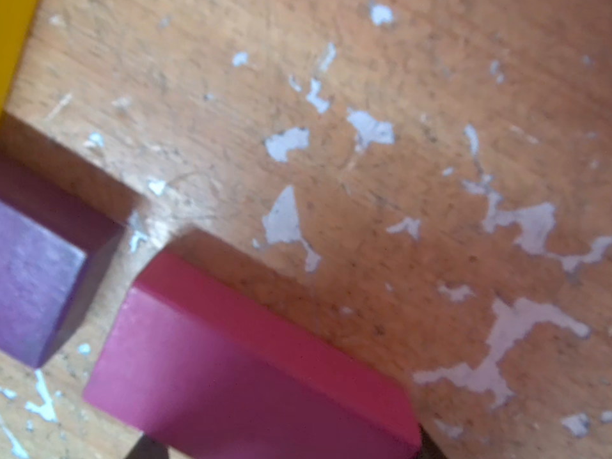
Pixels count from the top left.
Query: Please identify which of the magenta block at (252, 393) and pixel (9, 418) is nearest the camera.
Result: the magenta block at (252, 393)
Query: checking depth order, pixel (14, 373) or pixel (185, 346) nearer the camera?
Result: pixel (185, 346)
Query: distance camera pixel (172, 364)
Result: 8.1cm
